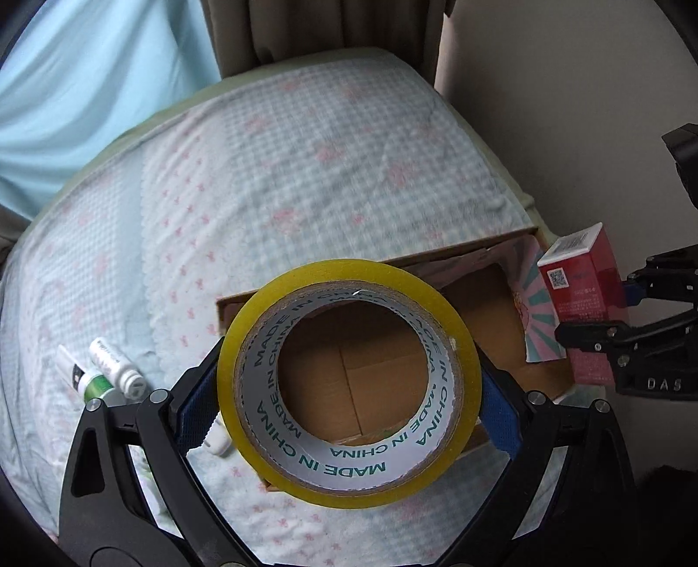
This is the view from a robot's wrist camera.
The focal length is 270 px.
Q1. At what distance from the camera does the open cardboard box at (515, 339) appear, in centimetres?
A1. Around 27.5 cm.

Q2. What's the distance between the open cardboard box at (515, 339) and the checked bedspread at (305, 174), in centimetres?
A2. roughly 35.3 cm

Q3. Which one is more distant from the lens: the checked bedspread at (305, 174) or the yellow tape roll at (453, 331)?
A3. I'd go with the checked bedspread.

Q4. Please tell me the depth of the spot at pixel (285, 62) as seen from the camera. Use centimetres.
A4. Maybe 46.8 cm.

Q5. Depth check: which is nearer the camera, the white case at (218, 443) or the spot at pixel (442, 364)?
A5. The nearer one is the spot at pixel (442, 364).

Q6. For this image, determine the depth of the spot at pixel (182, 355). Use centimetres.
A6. I'd estimate 28.6 cm.

